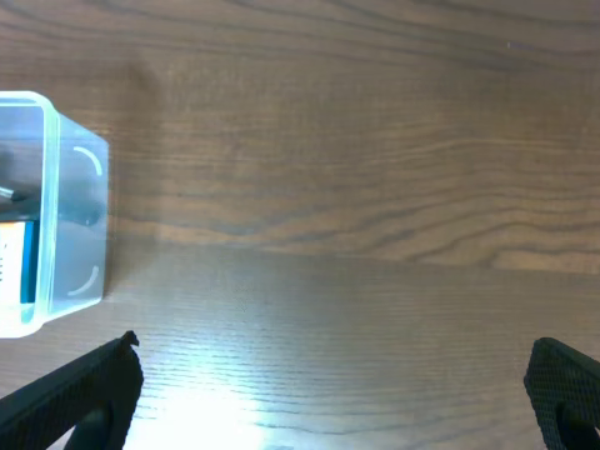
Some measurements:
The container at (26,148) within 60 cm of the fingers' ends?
yes
